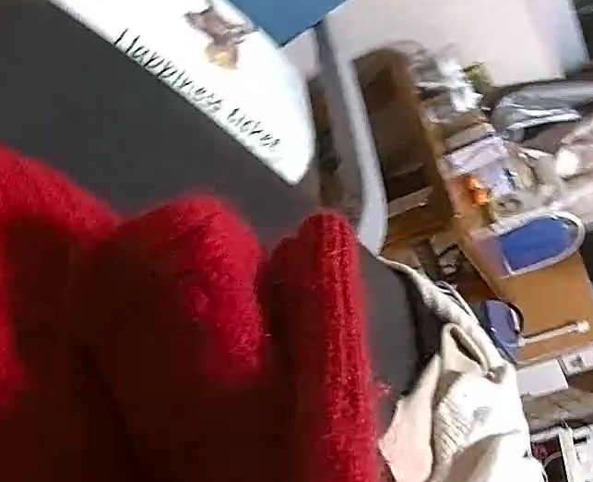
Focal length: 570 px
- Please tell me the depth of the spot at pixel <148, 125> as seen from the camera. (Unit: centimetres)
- About 36.2 cm.
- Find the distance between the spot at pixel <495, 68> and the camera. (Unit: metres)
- Estimated at 1.460 m.
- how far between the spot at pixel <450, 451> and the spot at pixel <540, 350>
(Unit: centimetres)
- ~172.5 cm
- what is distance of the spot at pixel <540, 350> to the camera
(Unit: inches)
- Close to 81.6 in.
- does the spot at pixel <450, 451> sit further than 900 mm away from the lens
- Nope
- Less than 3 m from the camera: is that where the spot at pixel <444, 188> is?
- Yep
